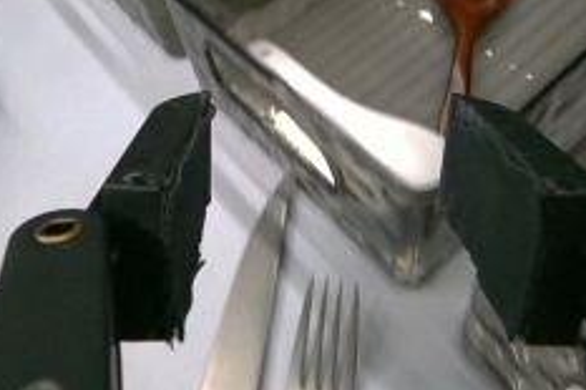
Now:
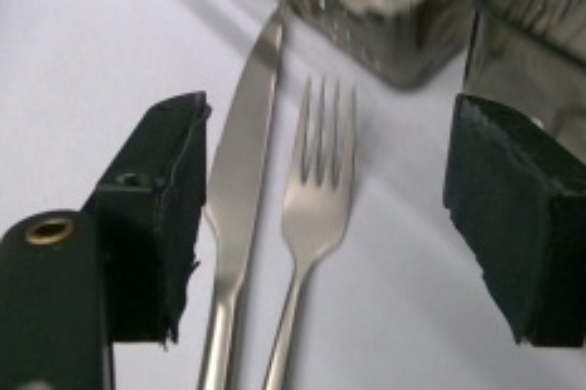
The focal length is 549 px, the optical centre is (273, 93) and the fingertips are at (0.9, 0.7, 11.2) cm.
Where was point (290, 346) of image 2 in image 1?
out of view
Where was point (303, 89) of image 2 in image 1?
[306, 281]
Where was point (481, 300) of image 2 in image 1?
out of view
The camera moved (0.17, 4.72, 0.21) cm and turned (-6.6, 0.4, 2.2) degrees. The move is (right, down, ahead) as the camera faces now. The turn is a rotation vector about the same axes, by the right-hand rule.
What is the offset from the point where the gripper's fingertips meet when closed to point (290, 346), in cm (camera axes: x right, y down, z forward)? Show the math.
Match in image 1: out of view, so can't triangulate
Estimated depth ≈ 17.2 cm
Right of the camera = (x − centre x) × depth / focal length = (290 − 273) × 17.2 / 549 = 0.5 cm
Down from the camera = (y − centre y) × depth / focal length = (346 − 93) × 17.2 / 549 = 7.9 cm
From the fingertips = (right, down, depth) − fingertips = (0.5, 7.9, 17.2) − (0.9, 0.7, 11.2) = (-0.4, 7.2, 6.0) cm
Would the fingertips close on that exact spot? no
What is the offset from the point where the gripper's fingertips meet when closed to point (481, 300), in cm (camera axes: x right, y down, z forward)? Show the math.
Match in image 1: out of view, so can't triangulate
Estimated depth ≈ 17.0 cm
Right of the camera = (x − centre x) × depth / focal length = (481 − 273) × 17.0 / 549 = 6.4 cm
Down from the camera = (y − centre y) × depth / focal length = (300 − 93) × 17.0 / 549 = 6.4 cm
From the fingertips = (right, down, depth) − fingertips = (6.4, 6.4, 17.0) − (0.9, 0.7, 11.2) = (5.5, 5.7, 5.8) cm
Would the fingertips close on that exact spot? no
